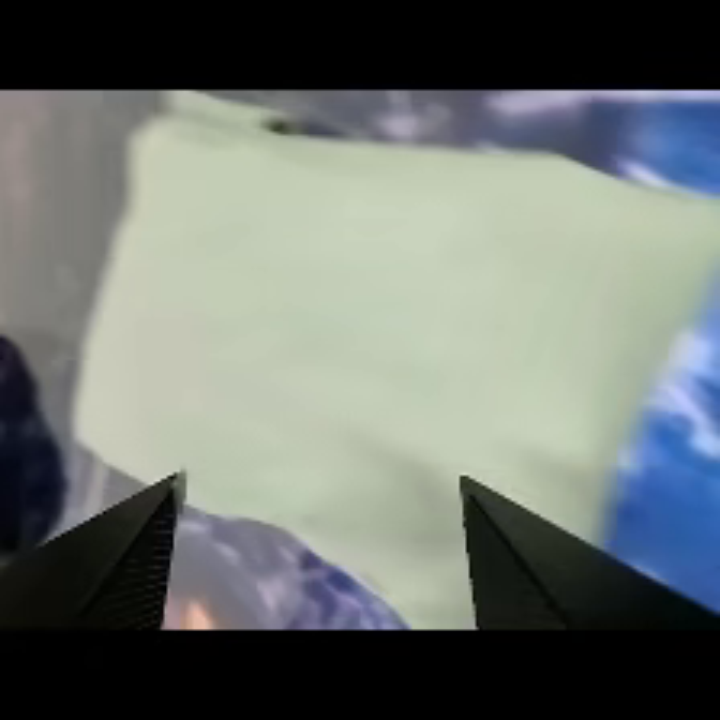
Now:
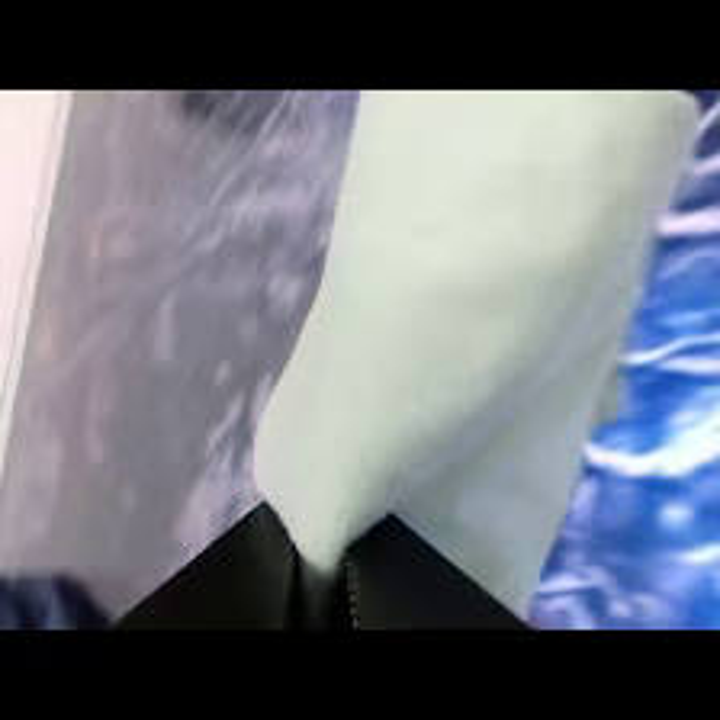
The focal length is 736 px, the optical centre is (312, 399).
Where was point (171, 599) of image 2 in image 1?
on the gripper
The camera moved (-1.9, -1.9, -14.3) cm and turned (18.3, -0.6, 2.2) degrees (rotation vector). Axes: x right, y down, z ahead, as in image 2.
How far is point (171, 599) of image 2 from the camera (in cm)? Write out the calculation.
In image 1: it moves with the camera, so can't triangulate
Depth by eye ≈ 13.3 cm
